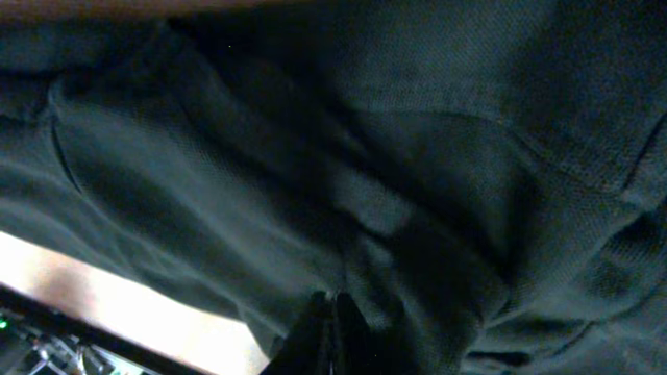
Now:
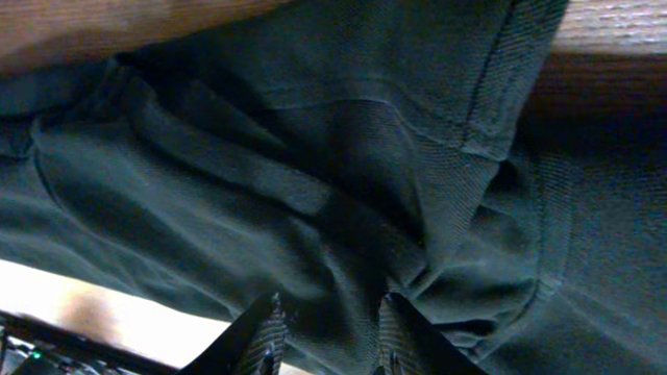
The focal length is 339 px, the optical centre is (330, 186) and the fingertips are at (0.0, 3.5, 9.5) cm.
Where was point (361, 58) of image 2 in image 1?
[479, 65]
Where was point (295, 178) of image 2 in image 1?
[374, 190]
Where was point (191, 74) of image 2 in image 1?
[251, 51]
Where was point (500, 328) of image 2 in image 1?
[535, 361]
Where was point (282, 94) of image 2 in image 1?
[370, 92]
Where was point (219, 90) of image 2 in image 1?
[296, 77]
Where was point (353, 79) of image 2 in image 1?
[463, 89]
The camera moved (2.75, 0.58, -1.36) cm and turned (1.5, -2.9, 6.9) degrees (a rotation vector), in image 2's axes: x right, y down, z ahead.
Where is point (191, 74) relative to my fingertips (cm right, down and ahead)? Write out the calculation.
Same point in image 1: (251, 51)
Lens distortion: small
Corrected for the turn = (251, 51) rotated by (-1.5, 2.9, -6.9) degrees = (255, 72)
Disparity in x = 255 - 191 = 64 px
Pixels from centre = 255 - 330 = -75 px
Depth = (focal length * move right - pixels from centre * move ahead) / disparity = (339 * 2.75 - (-75) * (-1.36)) / 64 = (932.25 - 102) / 64 = 830.25 / 64 = 13.0 cm
Right of the camera = (x - centre x) * depth / focal length = (191 - 330) * 13.0 / 339 = -5.3 cm
Down from the camera = (y - centre y) * depth / focal length = (74 - 186) * 13.0 / 339 = -4.3 cm
From the fingertips = (right, down, depth) - fingertips = (-5.3, -4.3, 13.0) - (0.0, 3.5, 9.5) = (-5.3, -7.8, 3.5) cm
Between the fingers? no
